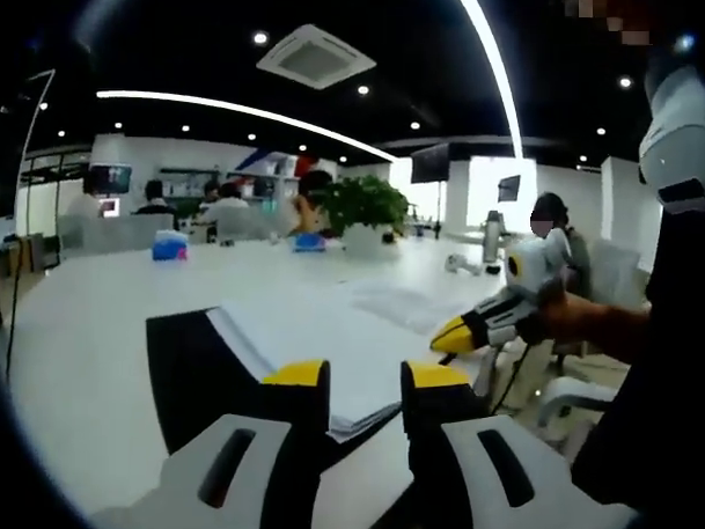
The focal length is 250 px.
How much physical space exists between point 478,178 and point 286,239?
16.026 feet

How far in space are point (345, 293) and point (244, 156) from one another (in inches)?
225.98

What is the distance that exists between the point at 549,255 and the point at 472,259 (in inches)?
34.41

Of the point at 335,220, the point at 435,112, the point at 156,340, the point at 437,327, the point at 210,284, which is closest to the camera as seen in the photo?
the point at 156,340

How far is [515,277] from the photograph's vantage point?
0.238 m

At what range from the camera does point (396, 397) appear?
0.189 metres

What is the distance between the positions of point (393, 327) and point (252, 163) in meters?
5.786

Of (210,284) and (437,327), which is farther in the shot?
(210,284)

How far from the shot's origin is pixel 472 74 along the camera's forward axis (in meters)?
2.182

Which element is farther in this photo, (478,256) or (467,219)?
(467,219)

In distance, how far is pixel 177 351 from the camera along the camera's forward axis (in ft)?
0.714

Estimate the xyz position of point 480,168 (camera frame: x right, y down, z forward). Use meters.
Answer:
(2.859, -2.141, 4.636)

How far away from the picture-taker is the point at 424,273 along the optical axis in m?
0.693

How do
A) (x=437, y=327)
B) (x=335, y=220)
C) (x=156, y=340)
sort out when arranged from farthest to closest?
(x=335, y=220)
(x=437, y=327)
(x=156, y=340)

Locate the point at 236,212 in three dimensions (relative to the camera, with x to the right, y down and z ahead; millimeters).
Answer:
(-1247, -552, 2388)

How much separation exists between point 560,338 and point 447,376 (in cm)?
24.6

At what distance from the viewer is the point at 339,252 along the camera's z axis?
100.1 cm

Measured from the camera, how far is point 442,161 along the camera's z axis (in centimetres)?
193.7

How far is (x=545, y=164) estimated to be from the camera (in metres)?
3.810

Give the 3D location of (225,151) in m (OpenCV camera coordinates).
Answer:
(-2.877, -2.513, 4.536)

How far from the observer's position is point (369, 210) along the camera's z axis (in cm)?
82.7

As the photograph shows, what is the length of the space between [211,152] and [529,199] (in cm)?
691.7

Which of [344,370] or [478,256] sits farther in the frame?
[478,256]
